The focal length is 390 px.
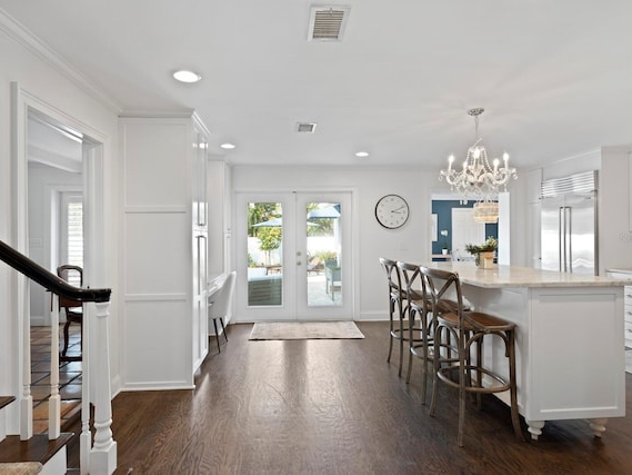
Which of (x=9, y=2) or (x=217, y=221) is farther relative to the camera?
(x=217, y=221)

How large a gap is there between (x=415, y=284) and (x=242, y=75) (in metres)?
3.30

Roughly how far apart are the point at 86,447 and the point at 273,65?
2.41 meters

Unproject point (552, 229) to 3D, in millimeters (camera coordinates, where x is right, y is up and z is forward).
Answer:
(3334, 109, 5531)

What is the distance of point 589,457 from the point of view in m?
2.31

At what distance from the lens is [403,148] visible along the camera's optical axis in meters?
4.81

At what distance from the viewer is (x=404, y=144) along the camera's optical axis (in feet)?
15.0

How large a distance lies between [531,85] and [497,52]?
0.69 meters

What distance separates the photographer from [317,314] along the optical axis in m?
5.99

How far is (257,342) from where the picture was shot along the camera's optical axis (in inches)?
189

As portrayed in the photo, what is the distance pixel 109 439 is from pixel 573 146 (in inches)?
216

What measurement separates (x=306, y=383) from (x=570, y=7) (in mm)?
3136

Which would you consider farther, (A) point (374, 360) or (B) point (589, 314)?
(A) point (374, 360)

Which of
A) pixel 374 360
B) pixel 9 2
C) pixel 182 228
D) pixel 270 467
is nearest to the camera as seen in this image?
pixel 9 2

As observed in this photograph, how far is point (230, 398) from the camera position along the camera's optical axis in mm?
3099

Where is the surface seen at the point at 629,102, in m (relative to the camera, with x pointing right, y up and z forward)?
(2.58, 1.11, 3.25)

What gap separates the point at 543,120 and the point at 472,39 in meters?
1.99

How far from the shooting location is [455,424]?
2.69 m

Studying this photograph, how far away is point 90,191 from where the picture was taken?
115 inches

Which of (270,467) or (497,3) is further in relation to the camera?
(270,467)

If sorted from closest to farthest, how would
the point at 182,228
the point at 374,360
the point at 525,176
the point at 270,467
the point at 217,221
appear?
the point at 270,467, the point at 182,228, the point at 374,360, the point at 217,221, the point at 525,176

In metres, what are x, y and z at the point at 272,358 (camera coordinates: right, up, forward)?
(-0.47, -1.30, 4.13)

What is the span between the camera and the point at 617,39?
7.16 ft
